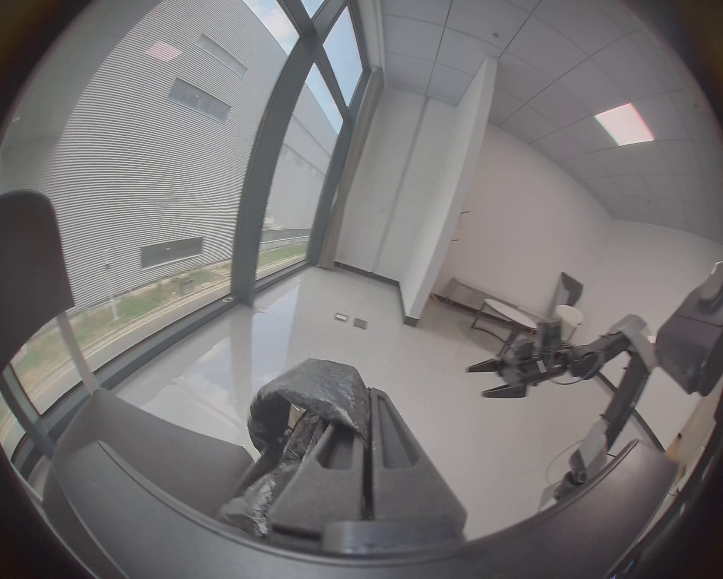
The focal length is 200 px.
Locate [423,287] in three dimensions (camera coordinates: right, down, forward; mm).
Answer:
(578, -26, 1758)

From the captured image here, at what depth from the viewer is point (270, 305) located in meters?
1.454

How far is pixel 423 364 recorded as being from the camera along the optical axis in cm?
134.9

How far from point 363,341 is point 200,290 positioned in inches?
45.27

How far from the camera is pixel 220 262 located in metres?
1.114

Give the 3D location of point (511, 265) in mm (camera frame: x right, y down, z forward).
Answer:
(2380, -395, 2590)

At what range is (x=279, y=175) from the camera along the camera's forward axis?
1384mm

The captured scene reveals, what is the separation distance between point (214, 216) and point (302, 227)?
1.326m

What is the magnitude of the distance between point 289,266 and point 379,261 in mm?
1330

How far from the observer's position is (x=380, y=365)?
1.214 m

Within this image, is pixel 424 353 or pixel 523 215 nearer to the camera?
pixel 424 353

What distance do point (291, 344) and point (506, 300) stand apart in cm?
324.9

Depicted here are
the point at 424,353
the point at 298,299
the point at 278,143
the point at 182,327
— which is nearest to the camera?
the point at 182,327

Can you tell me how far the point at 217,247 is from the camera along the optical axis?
3.406ft

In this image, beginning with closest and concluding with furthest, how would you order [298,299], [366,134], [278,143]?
[278,143] < [298,299] < [366,134]

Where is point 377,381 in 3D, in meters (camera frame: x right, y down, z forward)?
(0.101, 0.530, 1.074)

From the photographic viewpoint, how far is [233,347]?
93.9 centimetres

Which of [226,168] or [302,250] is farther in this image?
[302,250]

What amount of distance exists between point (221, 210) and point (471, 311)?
3278 millimetres

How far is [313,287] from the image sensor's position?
2.033 m

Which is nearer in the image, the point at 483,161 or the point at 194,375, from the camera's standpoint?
the point at 194,375

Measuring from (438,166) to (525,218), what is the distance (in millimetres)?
1597

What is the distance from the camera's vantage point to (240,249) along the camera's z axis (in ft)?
3.950
